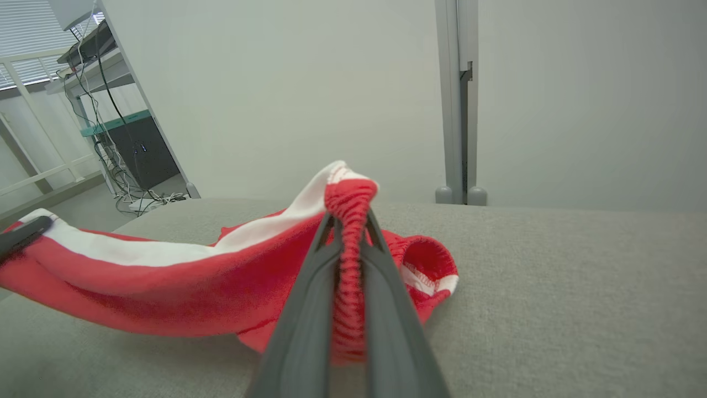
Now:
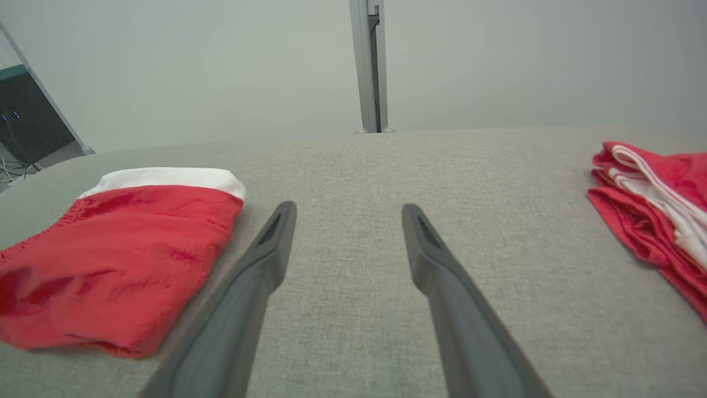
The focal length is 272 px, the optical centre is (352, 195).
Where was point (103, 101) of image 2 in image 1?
[207, 147]
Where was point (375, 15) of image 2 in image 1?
[468, 71]
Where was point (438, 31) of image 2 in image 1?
[543, 86]
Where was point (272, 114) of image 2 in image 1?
[351, 166]
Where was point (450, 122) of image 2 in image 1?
[554, 185]
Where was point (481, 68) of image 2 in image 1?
[598, 126]
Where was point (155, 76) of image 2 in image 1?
[251, 128]
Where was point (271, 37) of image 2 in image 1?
[357, 95]
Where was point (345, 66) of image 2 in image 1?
[431, 122]
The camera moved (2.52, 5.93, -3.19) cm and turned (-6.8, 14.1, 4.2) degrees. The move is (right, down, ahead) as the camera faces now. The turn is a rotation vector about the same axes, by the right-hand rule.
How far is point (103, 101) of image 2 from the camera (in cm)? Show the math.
In image 1: (207, 147)
Lens distortion: too large to triangulate
Depth by eye ≈ 76.5 cm
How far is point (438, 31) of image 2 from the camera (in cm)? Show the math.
In image 1: (543, 86)
Lens distortion: small
Corrected for the turn = (543, 86) rotated by (6.8, -14.1, -4.2) degrees = (455, 52)
Parallax in y = 52 − 31 = 21 px
Pixels from centre = 52 − 195 = -143 px
Depth = (focal length × move down − pixels from centre × move ahead) ÷ parallax = (272 × 5.93 − (-143) × (-3.19)) ÷ 21 = (1612.96 − 456.17) ÷ 21 = 1156.79 ÷ 21 = 55.1 cm
